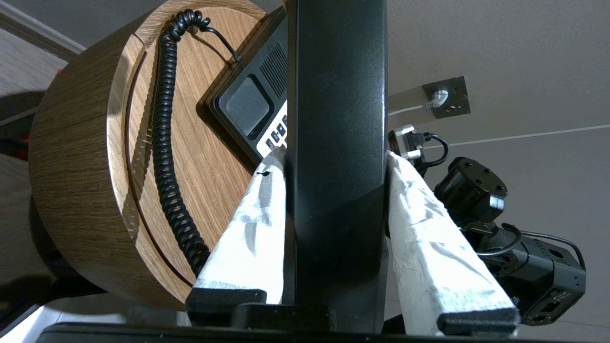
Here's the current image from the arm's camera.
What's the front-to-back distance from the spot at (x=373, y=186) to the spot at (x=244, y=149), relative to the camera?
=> 22.4 cm
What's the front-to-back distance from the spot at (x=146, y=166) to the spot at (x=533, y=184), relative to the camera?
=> 52.9 cm
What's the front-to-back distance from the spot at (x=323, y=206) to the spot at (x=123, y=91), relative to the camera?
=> 14.7 cm
